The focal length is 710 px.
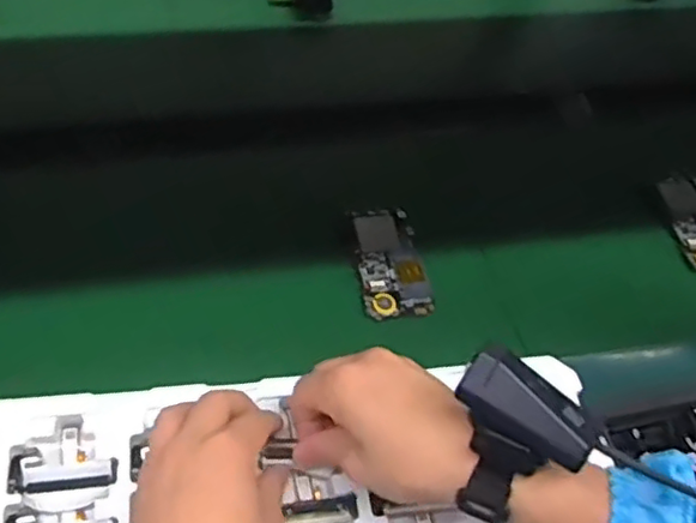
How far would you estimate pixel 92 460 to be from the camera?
45.8cm

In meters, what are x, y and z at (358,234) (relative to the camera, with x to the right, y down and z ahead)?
(0.008, -0.027, 0.704)

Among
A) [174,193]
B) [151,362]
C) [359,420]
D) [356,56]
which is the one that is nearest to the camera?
[359,420]

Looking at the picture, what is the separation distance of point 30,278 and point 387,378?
1.196 feet

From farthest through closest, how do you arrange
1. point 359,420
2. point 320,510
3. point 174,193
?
point 174,193 → point 320,510 → point 359,420

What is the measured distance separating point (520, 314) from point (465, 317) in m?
0.049

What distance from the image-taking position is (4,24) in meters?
0.864

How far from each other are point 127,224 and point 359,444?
0.356 m

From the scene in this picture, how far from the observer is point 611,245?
71.8 cm

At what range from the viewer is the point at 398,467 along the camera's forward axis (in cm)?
40.3

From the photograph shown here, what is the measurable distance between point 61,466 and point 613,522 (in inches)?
13.05

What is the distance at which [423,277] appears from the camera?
0.679 metres

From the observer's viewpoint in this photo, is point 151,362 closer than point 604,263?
Yes

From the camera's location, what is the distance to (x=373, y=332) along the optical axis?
650 mm

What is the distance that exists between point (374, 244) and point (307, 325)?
10.9 centimetres

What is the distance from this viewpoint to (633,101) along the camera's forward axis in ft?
2.817

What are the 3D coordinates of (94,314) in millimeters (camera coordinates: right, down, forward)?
(-226, 47, 610)

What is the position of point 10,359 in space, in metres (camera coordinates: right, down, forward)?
(-0.282, 0.081, 0.570)

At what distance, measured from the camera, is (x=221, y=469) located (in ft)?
1.244

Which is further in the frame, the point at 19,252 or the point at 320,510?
the point at 19,252

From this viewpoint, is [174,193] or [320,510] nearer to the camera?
[320,510]

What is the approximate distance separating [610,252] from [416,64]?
13.14 inches

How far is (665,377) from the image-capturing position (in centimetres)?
63.4
